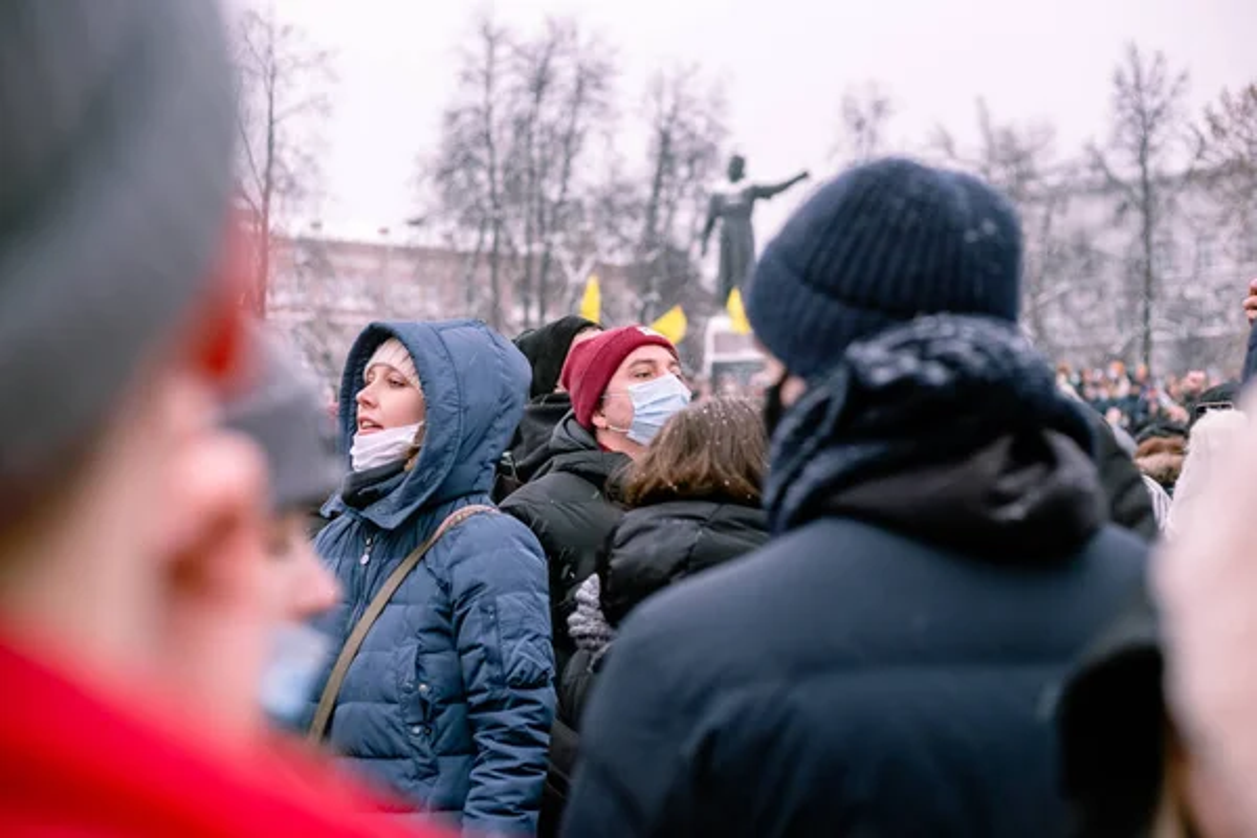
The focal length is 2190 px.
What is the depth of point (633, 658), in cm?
195.6
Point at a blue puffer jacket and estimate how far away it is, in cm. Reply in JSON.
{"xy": [455, 606], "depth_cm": 304.8}
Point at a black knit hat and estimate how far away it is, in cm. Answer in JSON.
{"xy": [883, 260], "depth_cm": 207.3}
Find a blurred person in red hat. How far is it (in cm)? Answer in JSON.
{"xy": [596, 455], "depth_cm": 379.0}
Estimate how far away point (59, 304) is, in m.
1.28
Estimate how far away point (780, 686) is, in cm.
187.8
